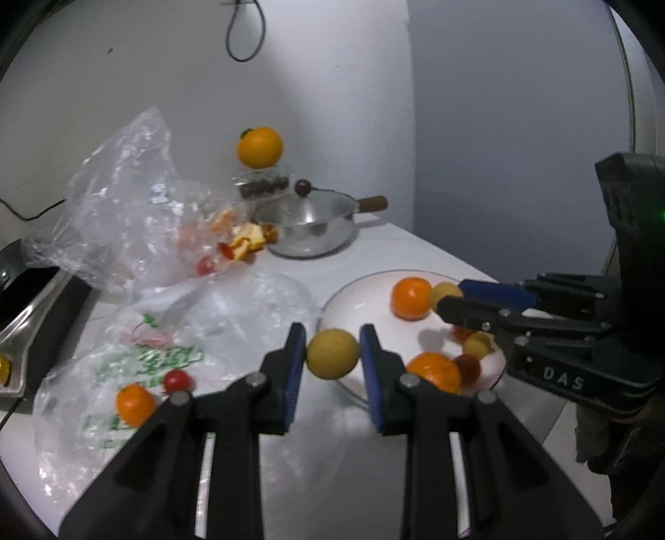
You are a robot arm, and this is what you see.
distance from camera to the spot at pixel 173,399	2.4 in.
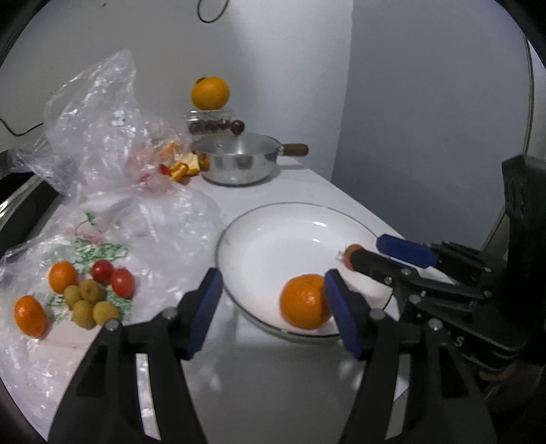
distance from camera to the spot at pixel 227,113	18.1 in.
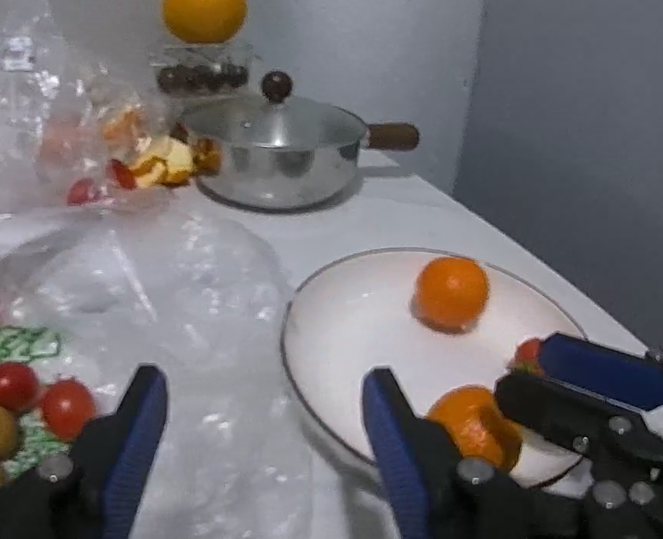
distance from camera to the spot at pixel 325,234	14.6 in.
